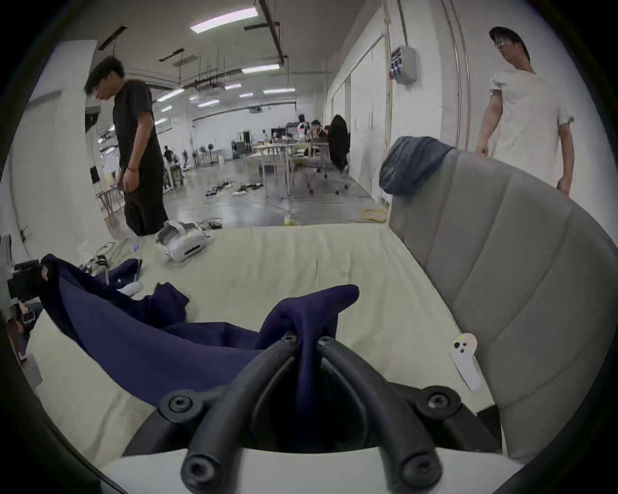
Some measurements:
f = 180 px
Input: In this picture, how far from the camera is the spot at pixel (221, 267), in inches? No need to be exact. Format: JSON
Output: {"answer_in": 22}
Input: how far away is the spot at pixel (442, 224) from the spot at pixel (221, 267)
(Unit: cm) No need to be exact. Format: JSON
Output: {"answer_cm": 67}
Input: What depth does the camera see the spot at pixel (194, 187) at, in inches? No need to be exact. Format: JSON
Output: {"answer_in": 152}
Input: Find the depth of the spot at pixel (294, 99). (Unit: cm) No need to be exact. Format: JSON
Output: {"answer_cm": 434}
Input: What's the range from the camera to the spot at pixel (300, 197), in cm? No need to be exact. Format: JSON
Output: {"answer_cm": 263}
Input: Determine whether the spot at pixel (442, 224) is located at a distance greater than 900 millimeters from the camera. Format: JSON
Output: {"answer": false}
